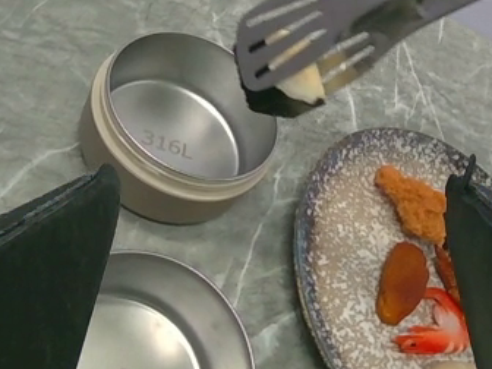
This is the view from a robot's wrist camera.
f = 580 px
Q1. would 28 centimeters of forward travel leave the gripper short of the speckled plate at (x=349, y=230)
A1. Nope.

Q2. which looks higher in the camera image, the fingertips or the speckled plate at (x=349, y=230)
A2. The fingertips.

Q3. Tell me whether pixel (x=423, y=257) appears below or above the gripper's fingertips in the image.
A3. Below.

